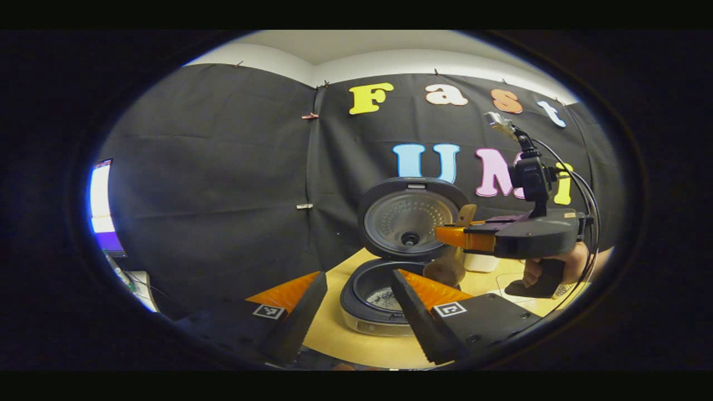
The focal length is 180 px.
What distance separates the rice cooker at (384, 289) from the yellow table at (334, 328)?
179 millimeters

What distance separates the spot at pixel (288, 235) from the spot at pixel (327, 128)?
794 millimeters

What distance separates the spot at pixel (215, 215) from the spot at pixel (371, 316)?
799 millimeters

What distance separates the spot at pixel (442, 86) from the spot at pixel (316, 176)?
988 millimeters

